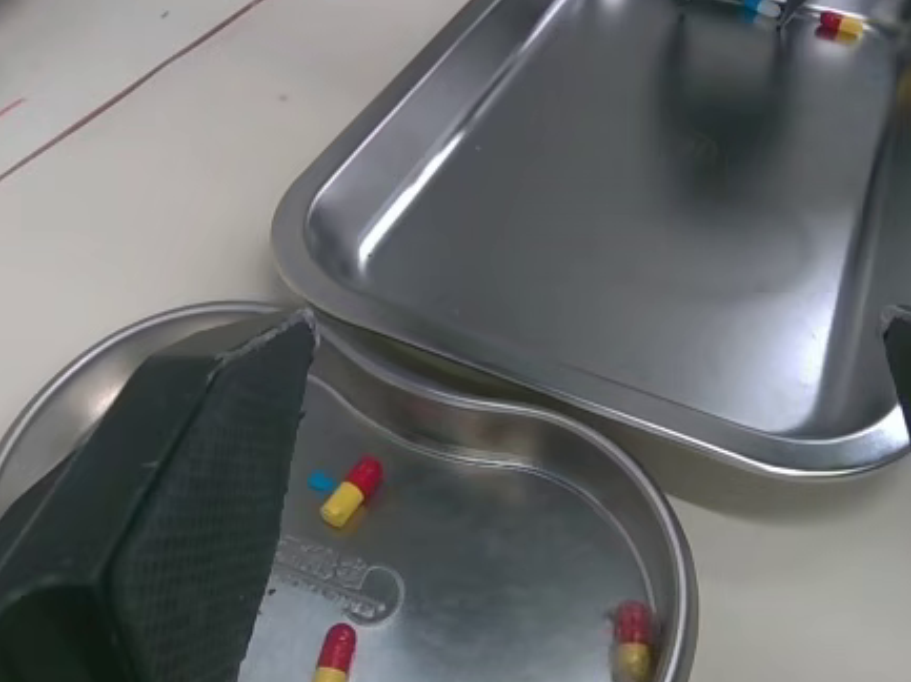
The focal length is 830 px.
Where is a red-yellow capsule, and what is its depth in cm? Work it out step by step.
Position in the image: (360, 485)
Opposite edges: (328, 524), (377, 463)
Apparent span = sqrt((377 - 328)^2 + (524 - 463)^2) = 78 px
Physical span: about 2.0 cm
Distance = focal length * physical span / apparent span = 830 * 2.0 / 78 = 21.3 cm
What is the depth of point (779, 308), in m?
0.277
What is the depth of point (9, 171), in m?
0.312
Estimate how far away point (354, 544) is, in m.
0.216
